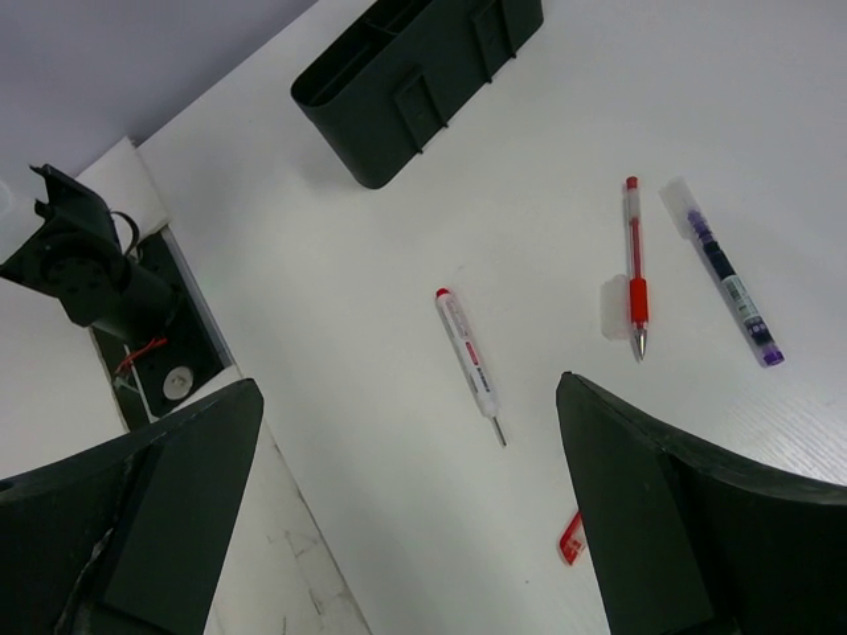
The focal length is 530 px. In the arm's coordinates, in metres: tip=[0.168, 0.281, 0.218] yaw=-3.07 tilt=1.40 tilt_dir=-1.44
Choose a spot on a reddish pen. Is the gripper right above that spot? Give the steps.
Reddish pen: at (639, 314)
Where the gripper would land: (526, 506)
Gap right in the image ≈ 0.085 m
Gap up in the image ≈ 0.109 m
Image right, in the arm's axes = (cos(yaw), sin(yaw)) = (cos(-3.07), sin(-3.07)) = (-0.997, -0.072)
Image up, in the arm's axes = (-sin(yaw), cos(yaw)) = (0.072, -0.997)
Move = gap right × image right + gap up × image up = 0.085 × (-0.997, -0.072) + 0.109 × (0.072, -0.997) = (-0.077, -0.115) m
Goal = tip + move = (0.168, 0.281) + (-0.077, -0.115) = (0.091, 0.166) m
Distance to move = √((-0.077)² + (-0.115)²) = 0.138 m
Lined up (within 0.02 m)? 0.138 ≥ 0.02, so no
